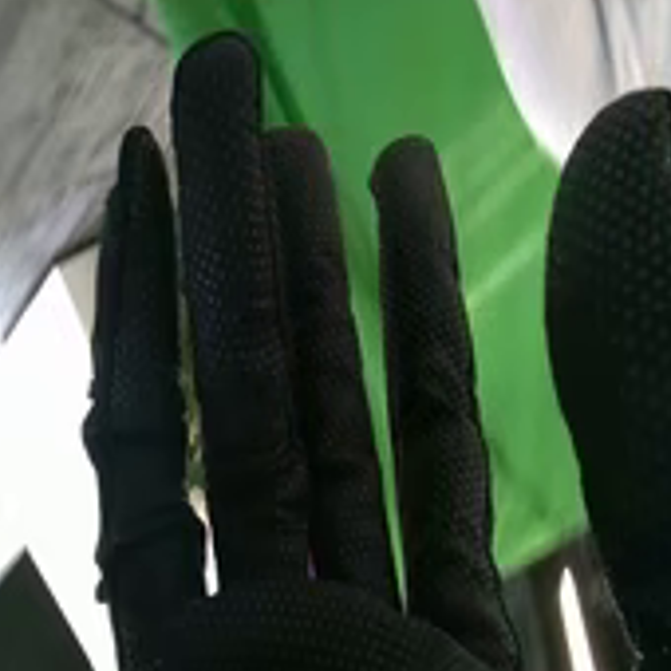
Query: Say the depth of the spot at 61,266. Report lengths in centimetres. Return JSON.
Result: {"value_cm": 195.5}
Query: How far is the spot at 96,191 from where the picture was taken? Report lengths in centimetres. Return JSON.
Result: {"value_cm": 179.6}
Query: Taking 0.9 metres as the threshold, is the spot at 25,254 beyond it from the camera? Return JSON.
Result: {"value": true}
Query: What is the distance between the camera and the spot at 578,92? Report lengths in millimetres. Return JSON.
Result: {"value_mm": 619}
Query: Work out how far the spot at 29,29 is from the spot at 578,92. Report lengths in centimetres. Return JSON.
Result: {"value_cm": 131.3}
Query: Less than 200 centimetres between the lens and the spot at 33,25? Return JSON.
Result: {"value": true}
